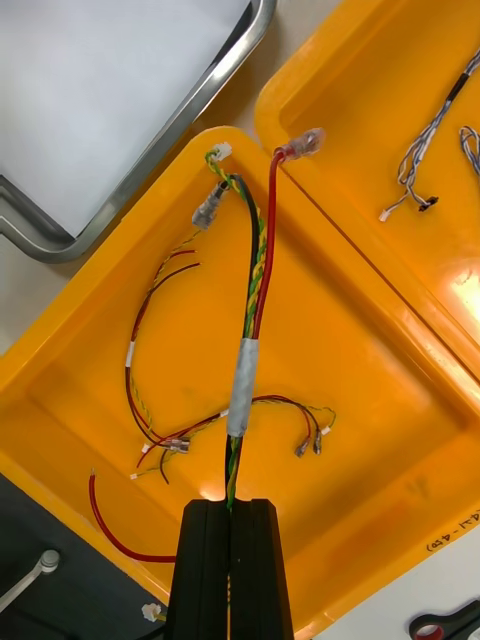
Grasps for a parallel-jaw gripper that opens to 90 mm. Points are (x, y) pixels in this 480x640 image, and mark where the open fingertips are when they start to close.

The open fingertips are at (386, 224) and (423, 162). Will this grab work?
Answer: No

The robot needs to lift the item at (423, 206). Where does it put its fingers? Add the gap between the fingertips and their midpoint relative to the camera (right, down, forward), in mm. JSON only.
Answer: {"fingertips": [[403, 226], [436, 176]], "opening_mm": 42, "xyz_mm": [144, -90, 299]}

